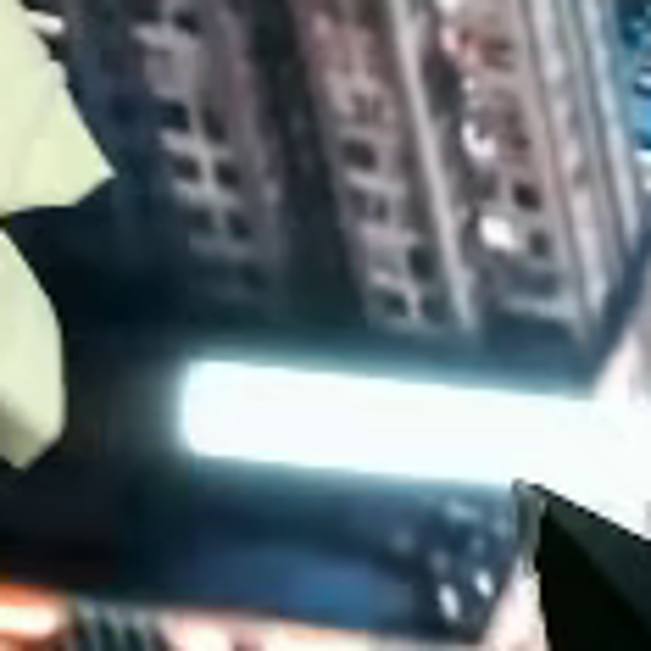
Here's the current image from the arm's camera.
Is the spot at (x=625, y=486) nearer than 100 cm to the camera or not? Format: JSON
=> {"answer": true}
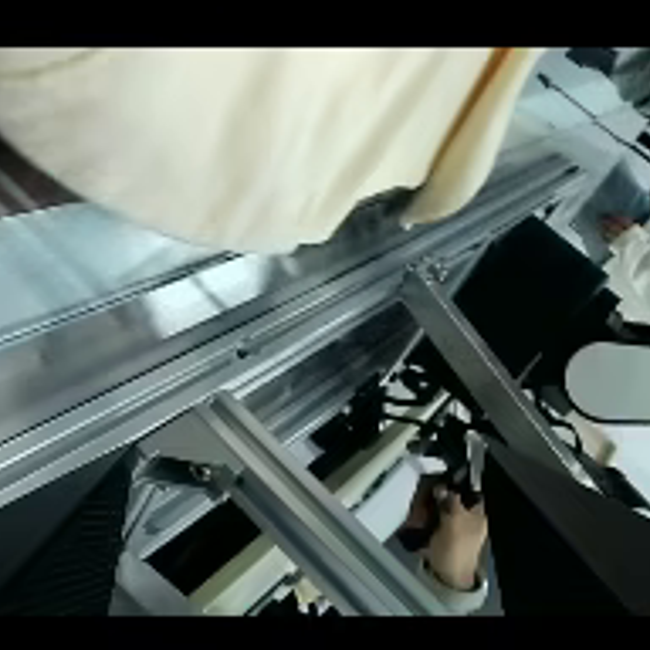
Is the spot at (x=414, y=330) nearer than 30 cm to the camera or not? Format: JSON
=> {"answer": false}
